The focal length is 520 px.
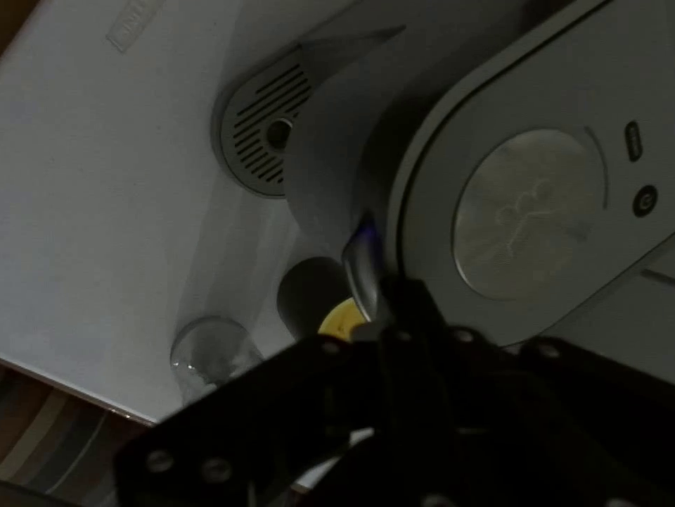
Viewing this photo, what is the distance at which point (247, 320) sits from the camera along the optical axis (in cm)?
49.9

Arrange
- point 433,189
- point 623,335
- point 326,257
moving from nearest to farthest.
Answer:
1. point 433,189
2. point 326,257
3. point 623,335

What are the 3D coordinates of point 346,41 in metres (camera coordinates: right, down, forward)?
(0.007, -0.162, 0.396)

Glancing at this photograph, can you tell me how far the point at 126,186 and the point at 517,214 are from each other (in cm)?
33.0

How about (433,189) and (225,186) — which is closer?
(433,189)

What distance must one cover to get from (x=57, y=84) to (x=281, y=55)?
0.577 feet

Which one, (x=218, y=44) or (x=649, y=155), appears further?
(x=218, y=44)

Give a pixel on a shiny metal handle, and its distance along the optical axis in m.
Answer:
[364, 263], 0.183 m

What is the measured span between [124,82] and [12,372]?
0.30m

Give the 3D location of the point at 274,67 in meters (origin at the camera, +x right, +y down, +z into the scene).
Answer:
(-0.052, -0.153, 0.422)

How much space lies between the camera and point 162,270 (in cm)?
44.9

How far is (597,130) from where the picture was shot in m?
0.19

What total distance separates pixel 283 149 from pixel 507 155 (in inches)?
11.51

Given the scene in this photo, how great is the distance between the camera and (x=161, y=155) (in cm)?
41.9

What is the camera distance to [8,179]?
14.91 inches

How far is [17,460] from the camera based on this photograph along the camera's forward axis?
0.51 m

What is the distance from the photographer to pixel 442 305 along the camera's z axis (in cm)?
19.1

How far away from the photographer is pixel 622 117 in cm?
19.4
